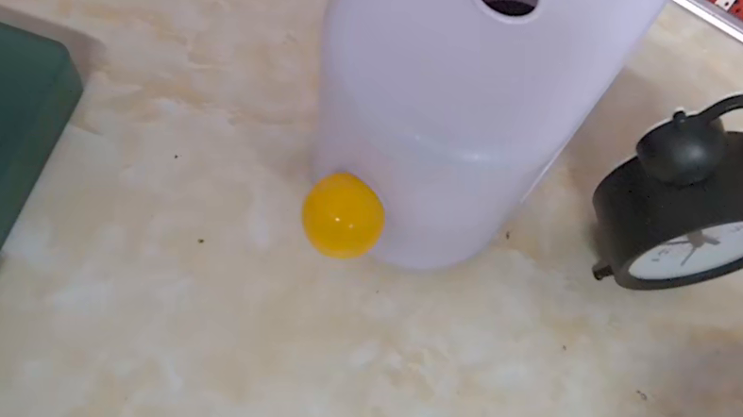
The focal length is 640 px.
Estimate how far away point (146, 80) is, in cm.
30.0
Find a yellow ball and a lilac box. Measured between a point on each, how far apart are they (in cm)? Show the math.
Yellow ball: at (345, 214), depth ≈ 23.3 cm
Lilac box: at (486, 44), depth ≈ 22.9 cm
Gap across the image ≈ 7.7 cm
Depth gap = 23.3 - 22.9 = 0.4 cm
Total distance = √(gap across the image² + depth gap²) = √(7.7² + 0.4²) = 7.7 cm
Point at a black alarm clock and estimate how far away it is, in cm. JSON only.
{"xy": [694, 209], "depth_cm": 27.3}
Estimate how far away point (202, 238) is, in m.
0.279
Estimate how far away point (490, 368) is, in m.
0.296
